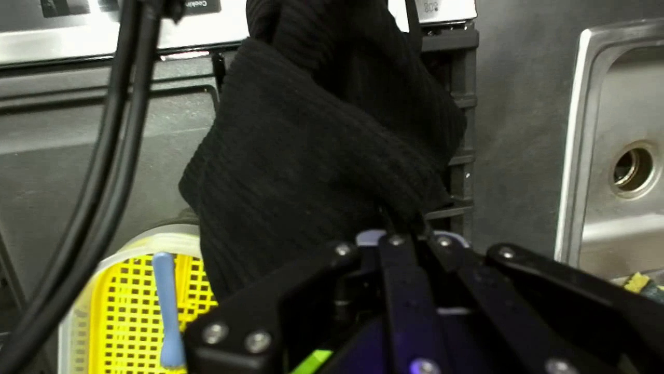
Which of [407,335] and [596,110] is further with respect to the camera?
[596,110]

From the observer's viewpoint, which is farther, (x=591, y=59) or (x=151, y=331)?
(x=591, y=59)

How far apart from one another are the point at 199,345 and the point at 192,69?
31.8 cm

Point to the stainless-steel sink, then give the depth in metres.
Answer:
(579, 155), 0.549 metres

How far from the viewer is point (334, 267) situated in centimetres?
11.1

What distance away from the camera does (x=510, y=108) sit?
51.6 cm

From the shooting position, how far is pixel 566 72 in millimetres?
515

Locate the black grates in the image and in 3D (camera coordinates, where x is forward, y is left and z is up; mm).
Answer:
[463, 158], at (415, -143, 31)

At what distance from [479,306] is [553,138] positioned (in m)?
0.54

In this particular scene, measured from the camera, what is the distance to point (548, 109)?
0.53 metres

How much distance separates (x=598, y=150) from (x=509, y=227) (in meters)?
0.30

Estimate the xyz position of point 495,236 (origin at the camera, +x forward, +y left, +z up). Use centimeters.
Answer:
(57.2, -24.4, -7.4)

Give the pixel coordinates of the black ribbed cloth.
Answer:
(311,155)

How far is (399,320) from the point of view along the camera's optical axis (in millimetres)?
83

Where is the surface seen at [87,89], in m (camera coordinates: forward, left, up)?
(0.328, 0.210, 0.084)

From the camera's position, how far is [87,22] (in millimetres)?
339

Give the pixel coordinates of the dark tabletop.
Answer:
(518, 129)

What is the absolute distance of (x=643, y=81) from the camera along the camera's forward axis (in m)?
0.68

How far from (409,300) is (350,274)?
3.0 cm

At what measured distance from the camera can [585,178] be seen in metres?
0.56

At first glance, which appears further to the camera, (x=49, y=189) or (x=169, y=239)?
(x=49, y=189)
